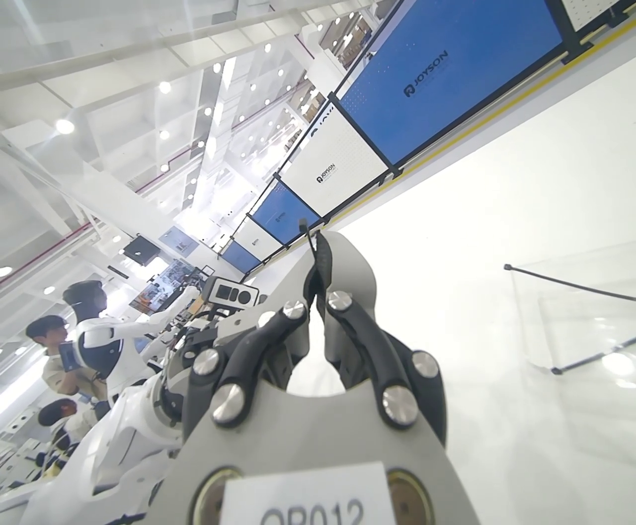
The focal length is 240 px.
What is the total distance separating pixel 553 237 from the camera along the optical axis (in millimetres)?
228

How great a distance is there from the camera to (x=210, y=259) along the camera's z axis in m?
5.567

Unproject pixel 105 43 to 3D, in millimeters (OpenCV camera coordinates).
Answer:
(-4626, -4410, 4684)

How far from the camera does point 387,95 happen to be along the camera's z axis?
6.661 ft

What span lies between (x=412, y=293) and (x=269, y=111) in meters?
8.374

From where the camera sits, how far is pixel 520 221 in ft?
0.883

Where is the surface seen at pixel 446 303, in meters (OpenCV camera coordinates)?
(0.153, 0.064, 0.270)

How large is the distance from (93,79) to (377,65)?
21.245ft

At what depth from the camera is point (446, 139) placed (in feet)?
6.769

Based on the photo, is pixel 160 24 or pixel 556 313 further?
pixel 160 24

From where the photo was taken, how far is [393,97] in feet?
6.651

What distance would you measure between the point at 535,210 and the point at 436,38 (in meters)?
2.168

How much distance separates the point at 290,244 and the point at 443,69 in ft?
10.048

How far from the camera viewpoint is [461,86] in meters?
1.808

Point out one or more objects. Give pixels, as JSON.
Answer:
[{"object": "zip tie", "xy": [307, 237]}, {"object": "shallow clear tray", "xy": [527, 318]}]

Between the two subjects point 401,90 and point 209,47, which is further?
point 209,47

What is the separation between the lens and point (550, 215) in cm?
24.6

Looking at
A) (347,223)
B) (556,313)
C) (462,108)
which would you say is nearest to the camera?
(556,313)
